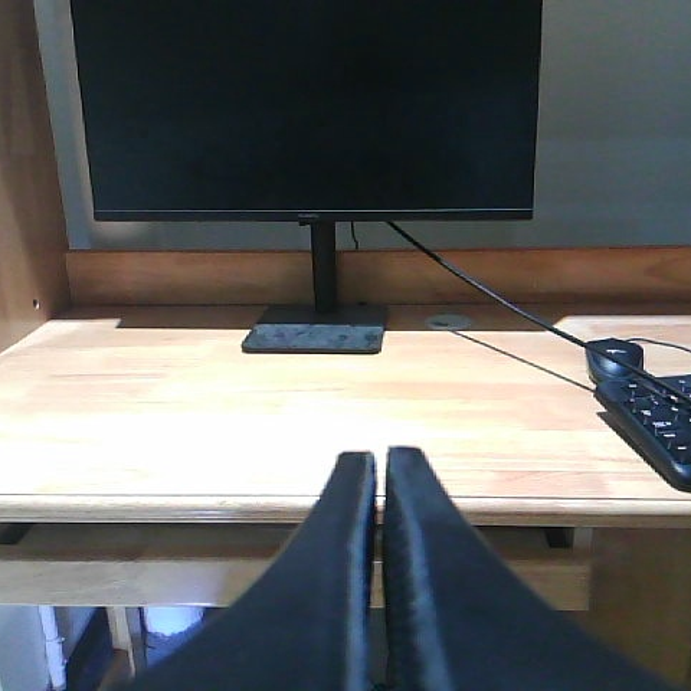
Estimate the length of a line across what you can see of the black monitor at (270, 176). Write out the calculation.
True size ≈ 54.0 cm
Opposite edges: (89, 176), (533, 176)
Size in pixels = 533 − 89 = 444 px
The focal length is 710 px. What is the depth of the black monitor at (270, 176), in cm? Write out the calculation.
Distance = focal length × true size / size in pixels = 710 × 54.0 / 444 = 86.4 cm
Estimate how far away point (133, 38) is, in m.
0.823
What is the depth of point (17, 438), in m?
0.669
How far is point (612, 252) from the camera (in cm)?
104.3
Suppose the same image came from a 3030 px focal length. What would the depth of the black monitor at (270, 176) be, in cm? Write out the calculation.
Distance = focal length × true size / size in pixels = 3030 × 54.0 / 444 = 368.5 cm
